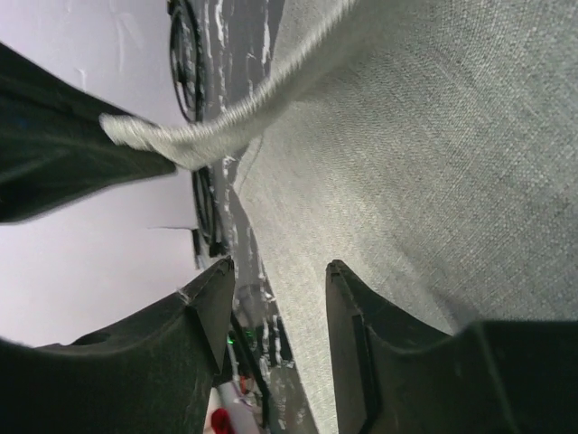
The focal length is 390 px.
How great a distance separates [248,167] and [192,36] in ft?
0.78

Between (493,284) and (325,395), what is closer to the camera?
(493,284)

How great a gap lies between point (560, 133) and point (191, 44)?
1.599 ft

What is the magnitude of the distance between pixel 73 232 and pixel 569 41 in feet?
2.36

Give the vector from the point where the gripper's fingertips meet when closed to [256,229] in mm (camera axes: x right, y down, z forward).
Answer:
(-20, -10, 156)

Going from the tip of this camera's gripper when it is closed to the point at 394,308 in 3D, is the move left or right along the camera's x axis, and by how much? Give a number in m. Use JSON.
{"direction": "right", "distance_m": 0.030}

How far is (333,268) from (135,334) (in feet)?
0.23

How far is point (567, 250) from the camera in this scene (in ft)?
0.31

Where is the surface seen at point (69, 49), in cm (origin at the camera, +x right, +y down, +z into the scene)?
(-30.6, -23.4, 55.1)

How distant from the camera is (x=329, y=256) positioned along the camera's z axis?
0.22 m

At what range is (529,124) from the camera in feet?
0.33

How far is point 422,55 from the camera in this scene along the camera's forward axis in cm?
13.0

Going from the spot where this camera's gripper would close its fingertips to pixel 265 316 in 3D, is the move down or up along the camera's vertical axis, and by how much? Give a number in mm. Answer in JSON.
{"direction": "down", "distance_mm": 79}

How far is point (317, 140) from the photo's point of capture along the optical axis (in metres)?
0.21

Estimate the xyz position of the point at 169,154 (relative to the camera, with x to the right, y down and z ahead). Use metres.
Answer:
(-0.044, -0.023, 0.146)

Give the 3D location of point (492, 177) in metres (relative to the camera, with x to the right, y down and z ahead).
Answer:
(0.059, -0.011, 0.112)

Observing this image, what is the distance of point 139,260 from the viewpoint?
0.73 metres

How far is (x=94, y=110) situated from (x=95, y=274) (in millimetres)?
651

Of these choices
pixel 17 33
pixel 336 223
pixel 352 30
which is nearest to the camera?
pixel 352 30

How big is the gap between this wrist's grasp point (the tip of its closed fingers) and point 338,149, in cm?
7.4

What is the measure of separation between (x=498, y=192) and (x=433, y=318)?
5.8 centimetres

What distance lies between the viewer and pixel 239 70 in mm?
333

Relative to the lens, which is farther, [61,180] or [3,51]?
[61,180]

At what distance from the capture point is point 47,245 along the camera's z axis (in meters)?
0.65

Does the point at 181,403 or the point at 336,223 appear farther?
the point at 336,223

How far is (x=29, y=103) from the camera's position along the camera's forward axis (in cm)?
13.1

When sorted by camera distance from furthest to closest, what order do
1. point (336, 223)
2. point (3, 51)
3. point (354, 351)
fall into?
point (336, 223) > point (3, 51) > point (354, 351)
